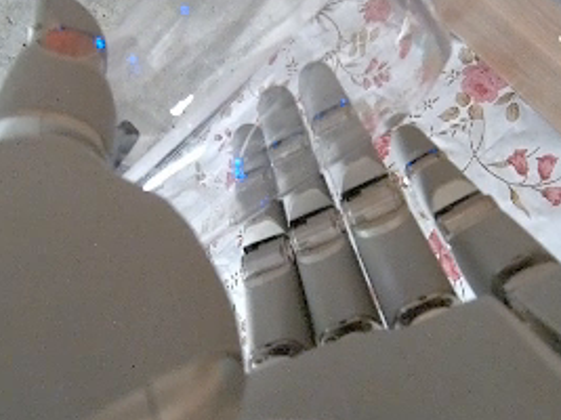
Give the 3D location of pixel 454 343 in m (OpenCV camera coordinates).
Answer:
(0.025, 0.018, 0.067)

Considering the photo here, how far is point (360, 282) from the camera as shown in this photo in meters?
0.11

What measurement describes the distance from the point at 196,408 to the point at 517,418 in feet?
0.13

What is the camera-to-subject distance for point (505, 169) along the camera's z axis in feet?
1.74

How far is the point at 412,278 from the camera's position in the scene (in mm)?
102

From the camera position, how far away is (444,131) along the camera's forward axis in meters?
0.59

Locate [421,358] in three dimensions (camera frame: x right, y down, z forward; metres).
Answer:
(0.020, 0.019, 0.066)

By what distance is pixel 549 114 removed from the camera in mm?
477

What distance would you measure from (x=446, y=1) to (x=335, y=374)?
528 mm

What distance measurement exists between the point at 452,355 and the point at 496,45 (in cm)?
46.3

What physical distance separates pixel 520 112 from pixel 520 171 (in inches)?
2.63

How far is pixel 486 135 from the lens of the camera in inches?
21.89

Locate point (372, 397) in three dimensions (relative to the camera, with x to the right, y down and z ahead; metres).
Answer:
(0.012, 0.023, 0.063)

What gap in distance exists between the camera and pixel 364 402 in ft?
0.21

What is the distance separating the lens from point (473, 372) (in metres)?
0.06

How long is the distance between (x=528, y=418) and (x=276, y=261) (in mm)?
71

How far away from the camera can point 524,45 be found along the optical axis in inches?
15.14
